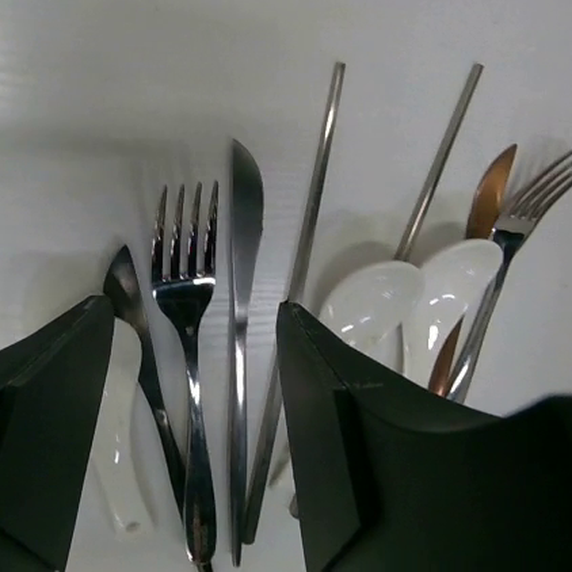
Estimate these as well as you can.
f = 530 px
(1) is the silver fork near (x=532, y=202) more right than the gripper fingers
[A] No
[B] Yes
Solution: [B]
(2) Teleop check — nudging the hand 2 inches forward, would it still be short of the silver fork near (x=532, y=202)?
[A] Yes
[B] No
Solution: [A]
